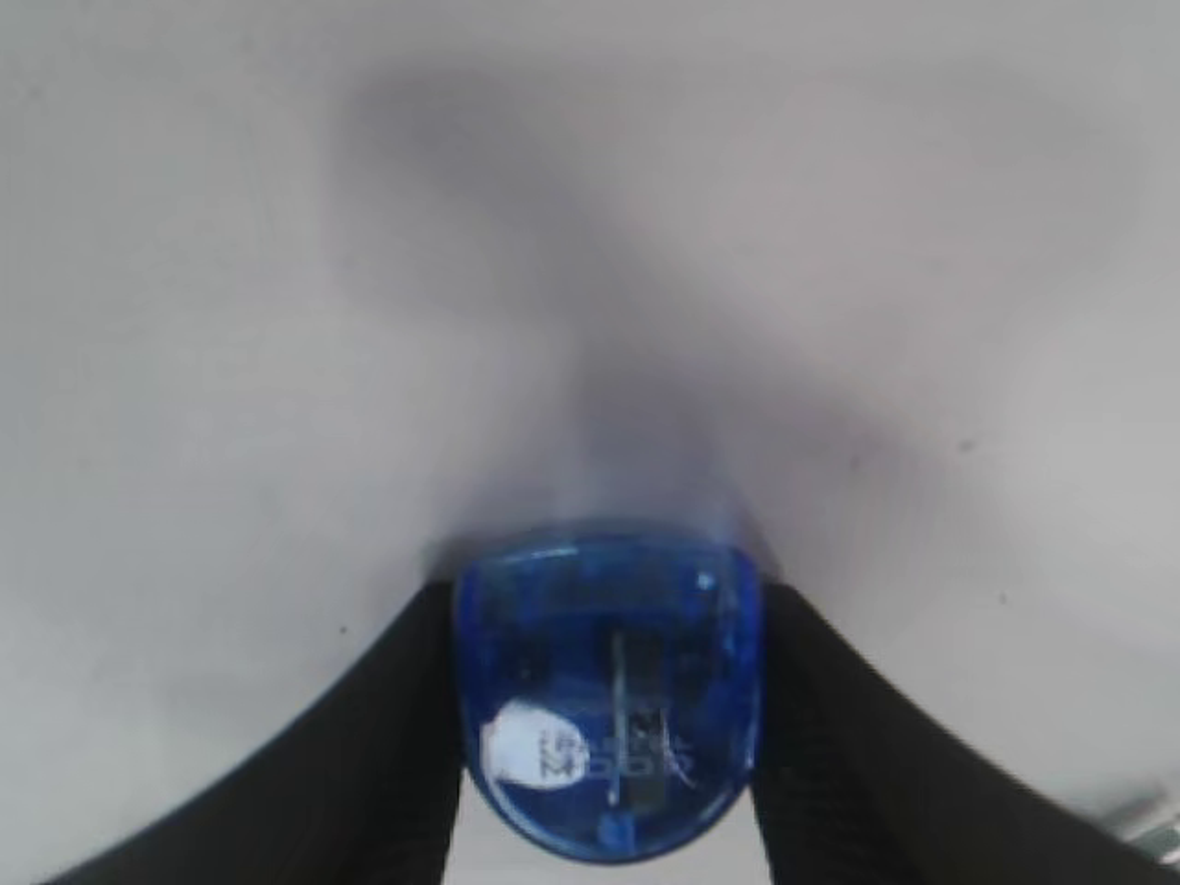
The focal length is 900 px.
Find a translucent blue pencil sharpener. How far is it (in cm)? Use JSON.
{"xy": [609, 646], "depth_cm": 10.3}
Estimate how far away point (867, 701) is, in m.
0.088
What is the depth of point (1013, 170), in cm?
9.9
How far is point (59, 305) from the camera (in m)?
0.100
